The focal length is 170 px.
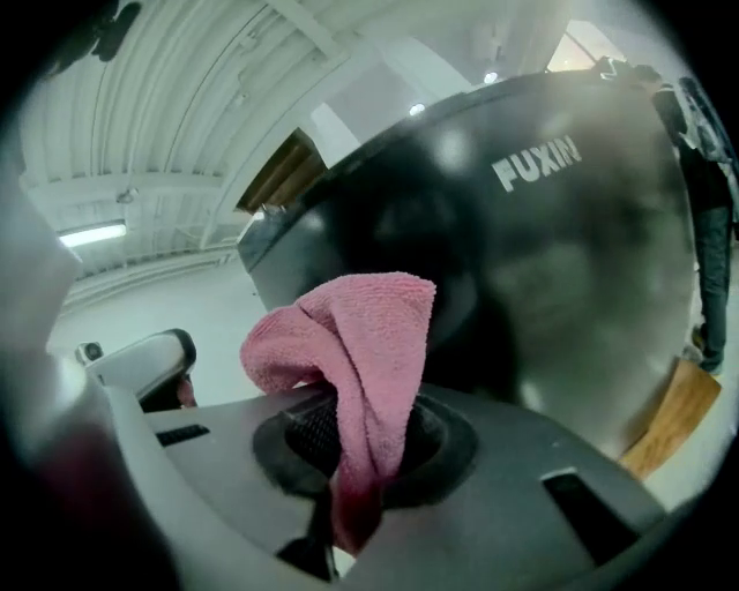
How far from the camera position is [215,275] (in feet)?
7.996

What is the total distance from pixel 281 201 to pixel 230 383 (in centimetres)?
277.7

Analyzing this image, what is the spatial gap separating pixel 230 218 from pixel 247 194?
0.408 metres

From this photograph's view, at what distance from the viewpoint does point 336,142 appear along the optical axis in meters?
1.341

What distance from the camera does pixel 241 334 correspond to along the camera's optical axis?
8.254 ft

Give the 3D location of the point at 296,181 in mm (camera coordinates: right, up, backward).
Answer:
(-913, 1405, -1919)

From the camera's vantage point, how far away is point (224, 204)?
1579 mm

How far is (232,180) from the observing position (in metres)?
1.355

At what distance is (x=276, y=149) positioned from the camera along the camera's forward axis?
131.5 cm

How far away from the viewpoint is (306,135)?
56.53 inches

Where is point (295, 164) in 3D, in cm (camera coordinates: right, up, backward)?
(-85.9, 150.6, -170.4)

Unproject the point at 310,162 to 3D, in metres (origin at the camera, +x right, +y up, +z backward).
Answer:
(-0.683, 1.535, -1.730)

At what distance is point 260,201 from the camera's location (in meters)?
1.979

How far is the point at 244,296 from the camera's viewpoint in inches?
110.06
